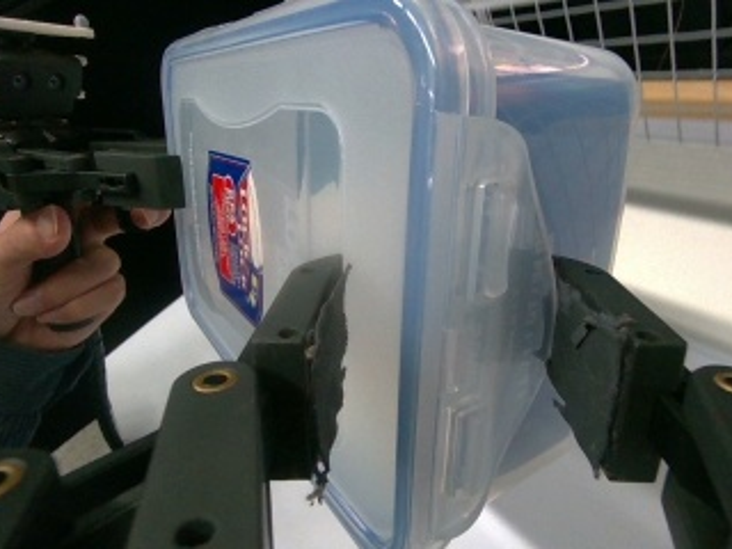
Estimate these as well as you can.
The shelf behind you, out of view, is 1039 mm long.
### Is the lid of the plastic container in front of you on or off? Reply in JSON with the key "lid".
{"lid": "on"}

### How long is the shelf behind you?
The shelf behind you is 1039 mm long.

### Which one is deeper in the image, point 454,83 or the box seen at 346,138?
The box seen at 346,138.

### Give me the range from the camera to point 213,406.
61 mm.

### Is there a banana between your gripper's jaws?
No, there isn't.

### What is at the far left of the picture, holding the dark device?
A person's hand

